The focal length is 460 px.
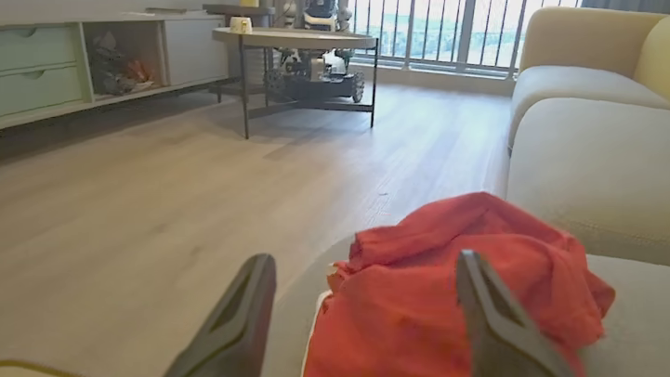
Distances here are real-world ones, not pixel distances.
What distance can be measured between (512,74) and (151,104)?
2.752 metres

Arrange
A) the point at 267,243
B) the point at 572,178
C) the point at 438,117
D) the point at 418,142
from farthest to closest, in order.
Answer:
the point at 438,117 > the point at 418,142 > the point at 267,243 > the point at 572,178

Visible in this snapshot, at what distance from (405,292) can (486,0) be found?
4.019m

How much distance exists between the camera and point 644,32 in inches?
95.38

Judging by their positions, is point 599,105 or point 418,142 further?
point 418,142

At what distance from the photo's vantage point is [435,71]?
13.013ft

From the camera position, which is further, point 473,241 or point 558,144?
point 558,144

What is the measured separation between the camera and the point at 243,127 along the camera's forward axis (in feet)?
7.882

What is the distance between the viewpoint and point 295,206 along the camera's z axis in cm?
150.5

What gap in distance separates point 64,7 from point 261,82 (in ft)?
4.060

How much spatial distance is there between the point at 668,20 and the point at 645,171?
193.7cm

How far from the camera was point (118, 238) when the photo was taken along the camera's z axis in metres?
1.272

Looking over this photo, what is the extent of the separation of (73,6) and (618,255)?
8.410 ft

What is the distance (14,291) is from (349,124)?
5.949 feet

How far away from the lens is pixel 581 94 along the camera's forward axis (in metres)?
1.671

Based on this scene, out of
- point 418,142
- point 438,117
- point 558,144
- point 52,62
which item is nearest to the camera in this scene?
point 558,144

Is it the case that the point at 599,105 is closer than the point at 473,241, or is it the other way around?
the point at 473,241

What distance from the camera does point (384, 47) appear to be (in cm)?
410.7

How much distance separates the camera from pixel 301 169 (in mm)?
1839

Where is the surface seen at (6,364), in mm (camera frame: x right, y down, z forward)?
(-430, 231, 589)

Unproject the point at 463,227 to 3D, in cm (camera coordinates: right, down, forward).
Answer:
(7.9, 2.4, 27.5)

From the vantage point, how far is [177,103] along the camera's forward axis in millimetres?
2901

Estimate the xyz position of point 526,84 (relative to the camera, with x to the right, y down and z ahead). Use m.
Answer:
(0.869, -0.469, 2.044)
